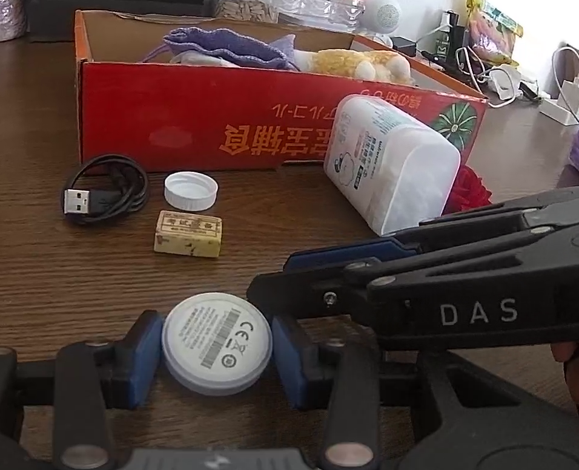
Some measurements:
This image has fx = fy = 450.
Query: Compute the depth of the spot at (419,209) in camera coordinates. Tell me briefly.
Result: The camera is 25.3 cm from the spot at (419,209).
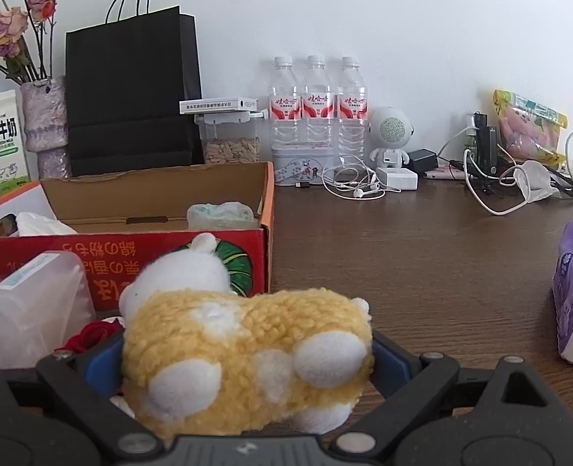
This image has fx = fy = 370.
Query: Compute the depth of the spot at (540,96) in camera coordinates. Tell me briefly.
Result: The camera is 66.9 cm from the spot at (540,96).
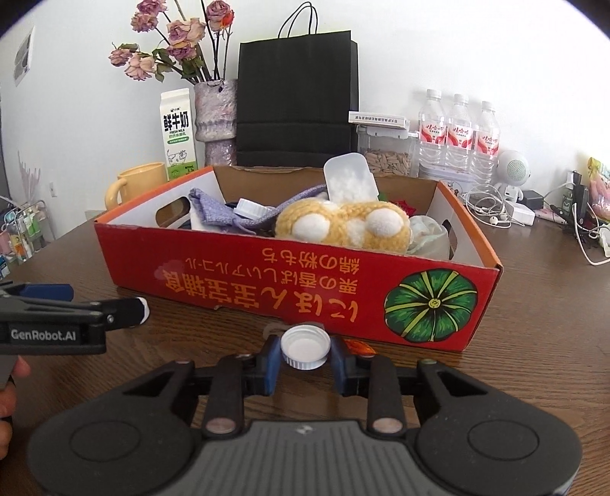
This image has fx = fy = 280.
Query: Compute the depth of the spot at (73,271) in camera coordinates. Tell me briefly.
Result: The camera is 27.6 cm from the spot at (73,271).
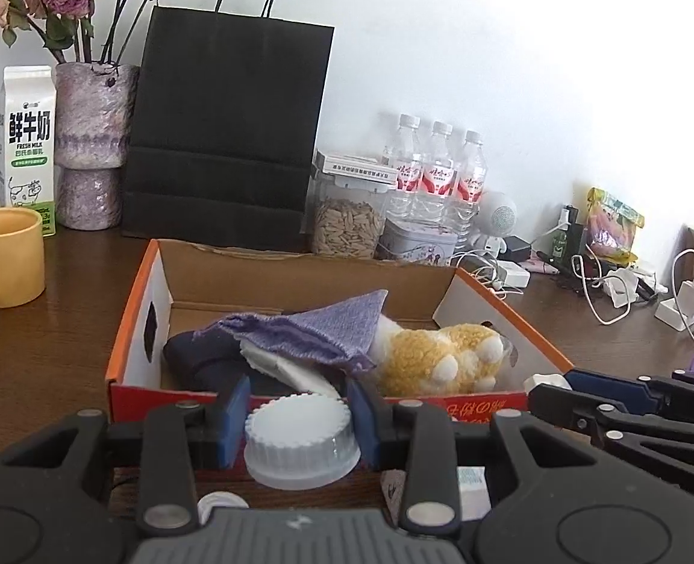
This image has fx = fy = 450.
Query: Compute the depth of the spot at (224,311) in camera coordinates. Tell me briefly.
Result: The camera is 43.9 cm from the spot at (224,311).
